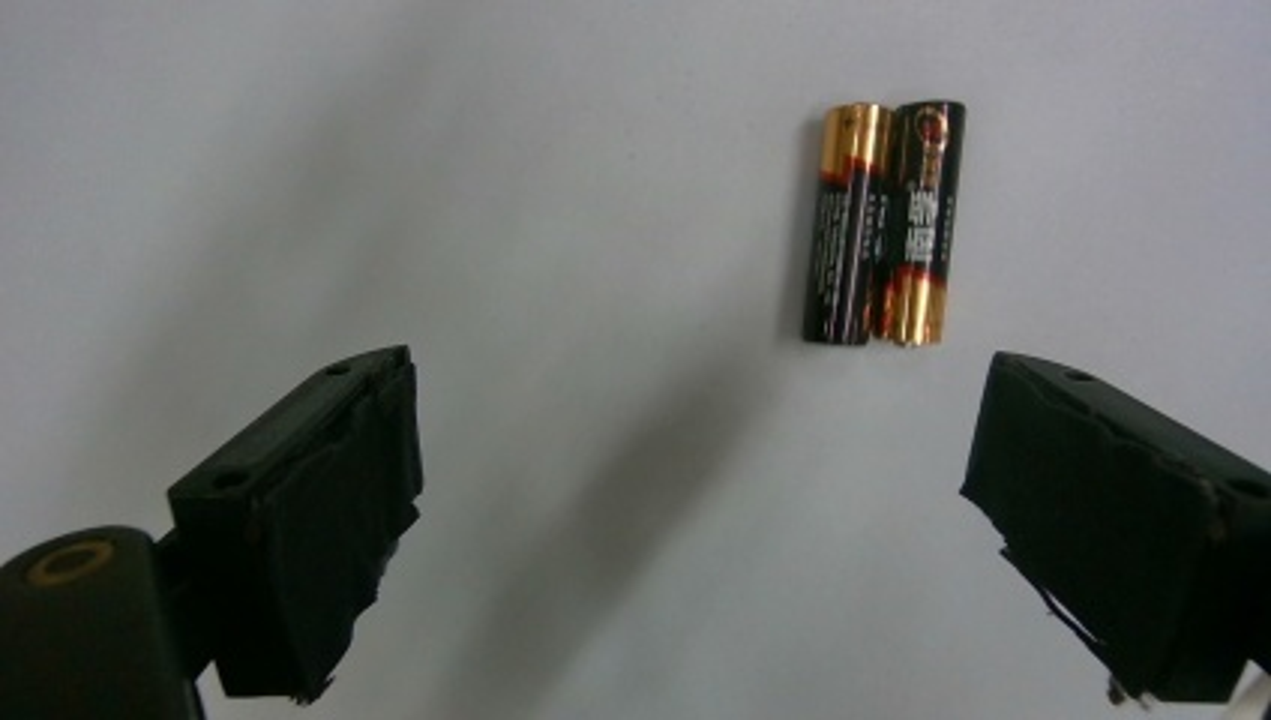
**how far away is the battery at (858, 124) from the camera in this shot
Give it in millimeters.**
132 mm

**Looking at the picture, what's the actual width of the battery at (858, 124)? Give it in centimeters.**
1.3 cm

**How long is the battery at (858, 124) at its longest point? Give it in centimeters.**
5.0 cm

